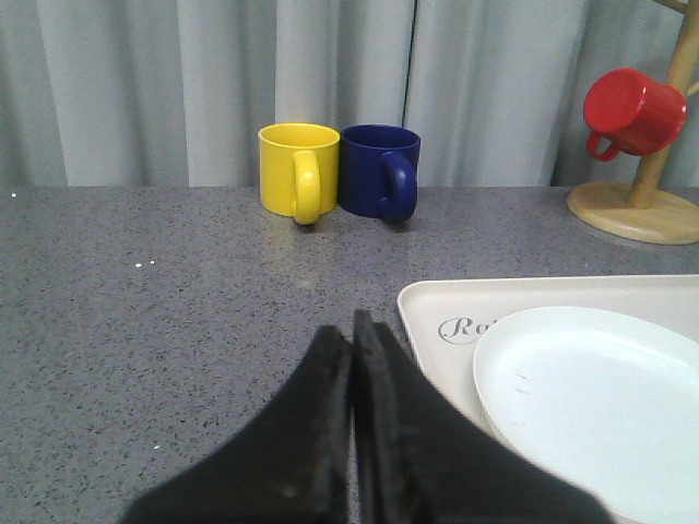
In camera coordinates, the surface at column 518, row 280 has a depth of 18.3 inches.
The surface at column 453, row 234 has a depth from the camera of 22.1 inches.
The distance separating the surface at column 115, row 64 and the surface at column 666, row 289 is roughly 23.3 inches.
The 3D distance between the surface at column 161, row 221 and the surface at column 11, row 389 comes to 9.7 inches.
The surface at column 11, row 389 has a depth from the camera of 13.4 inches.
